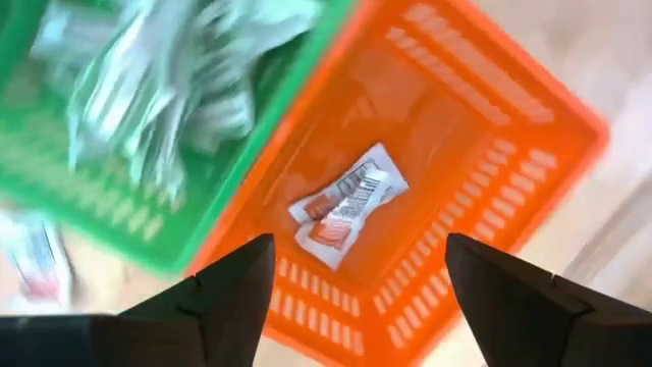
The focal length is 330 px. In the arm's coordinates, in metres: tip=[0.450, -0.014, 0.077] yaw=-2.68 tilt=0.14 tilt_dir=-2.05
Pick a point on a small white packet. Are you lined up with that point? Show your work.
Small white packet: at (327, 238)
Where the gripper would land: (333, 189)
Error right in the image ≈ -0.003 m
Error up in the image ≈ -0.029 m
Image right, in the arm's axes = (cos(yaw), sin(yaw)) = (cos(-2.68), sin(-2.68)) = (-0.895, -0.445)
Image up, in the arm's axes = (-sin(yaw), cos(yaw)) = (0.445, -0.895)
Move = error right * image right + error up * image up = -0.003 * (-0.895, -0.445) + (-0.029) * (0.445, -0.895) = (-0.010, 0.027) m
Goal = tip + move = (0.450, -0.014) + (-0.010, 0.027) = (0.440, 0.013) m
Distance to move = sqrt((-0.010)^2 + 0.027^2) = 0.029 m
Lined up (within 0.02 m)? 0.029 >= 0.02, so no
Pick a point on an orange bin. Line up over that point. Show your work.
Orange bin: at (426, 86)
Where the gripper would land: (333, 189)
Error right in the image ≈ 0.049 m
Error up in the image ≈ 0.053 m
Image right, in the arm's axes = (cos(yaw), sin(yaw)) = (cos(-2.68), sin(-2.68)) = (-0.895, -0.445)
Image up, in the arm's axes = (-sin(yaw), cos(yaw)) = (0.445, -0.895)
Move = error right * image right + error up * image up = 0.049 * (-0.895, -0.445) + 0.053 * (0.445, -0.895) = (-0.020, -0.069) m
Goal = tip + move = (0.450, -0.014) + (-0.020, -0.069) = (0.430, -0.083) m
Distance to move = sqrt((-0.020)^2 + (-0.069)^2) = 0.072 m
Already lined up (within 0.02 m)? 0.072 >= 0.02, so no
